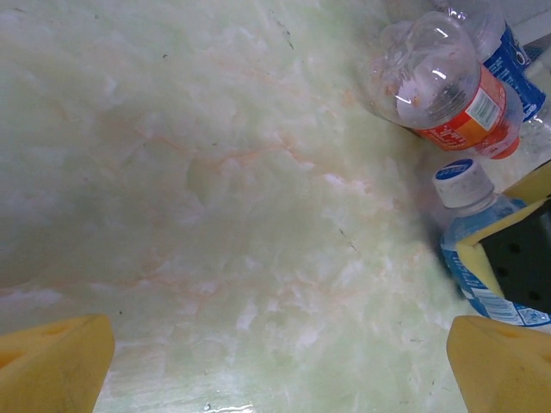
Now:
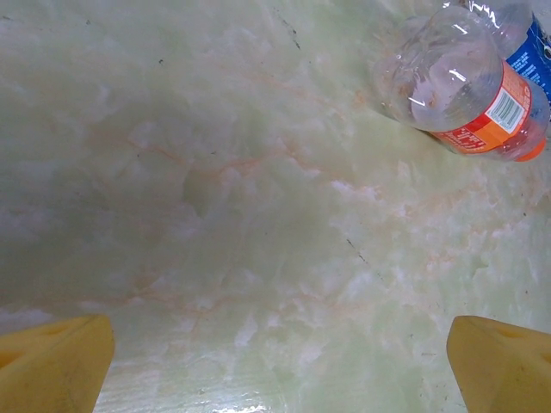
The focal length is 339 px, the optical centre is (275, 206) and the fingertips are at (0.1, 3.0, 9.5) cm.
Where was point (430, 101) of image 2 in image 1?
[415, 99]
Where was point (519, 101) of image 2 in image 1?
[495, 100]
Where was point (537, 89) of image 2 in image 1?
[511, 91]
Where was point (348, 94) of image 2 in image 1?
[338, 92]
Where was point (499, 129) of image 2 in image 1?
[478, 127]
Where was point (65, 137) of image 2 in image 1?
[75, 125]
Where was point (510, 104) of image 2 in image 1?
[487, 103]
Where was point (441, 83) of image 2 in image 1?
[425, 82]
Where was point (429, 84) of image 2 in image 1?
[414, 83]
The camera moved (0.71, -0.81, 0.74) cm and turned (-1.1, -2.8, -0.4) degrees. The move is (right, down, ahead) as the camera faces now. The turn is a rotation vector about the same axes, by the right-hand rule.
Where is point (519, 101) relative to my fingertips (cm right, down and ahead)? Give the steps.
Match in image 1: (495, 100)
Lens distortion: small
With the camera's turn undone = (495, 100) rotated by (1.1, 2.8, 0.4) degrees = (522, 91)
Parallax in y = 91 - 101 = -10 px
Pixels from centre = 91 - 206 = -115 px
Depth = (focal length * move down - pixels from centre * move ahead) / parallax = (339 * (-0.81) - (-115) * 0.74) / (-10) = (-274.59 - (-85.1)) / (-10) = -189.49 / (-10) = 18.9 cm
Right of the camera: about 13.8 cm
Down from the camera: about -6.0 cm
Offset = (right, down, depth) - fingertips = (13.8, -6.0, 18.9) - (0.1, 3.0, 9.5) = (13.7, -9.0, 9.4) cm
Is that point where the fingertips would close? no
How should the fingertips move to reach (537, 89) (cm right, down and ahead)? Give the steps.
Match in image 1: (511, 91)
Lens distortion: small
With the camera's turn undone = (511, 91) rotated by (1.1, 2.8, 0.4) degrees = (539, 81)
Parallax in y = 81 - 89 = -8 px, too small to triangulate
Depth: about 21.4 cm
Right of the camera: about 16.7 cm
Down from the camera: about -7.4 cm
Offset = (right, down, depth) - fingertips = (16.7, -7.4, 21.4) - (0.1, 3.0, 9.5) = (16.6, -10.4, 11.9) cm
Is that point where the fingertips would close? no
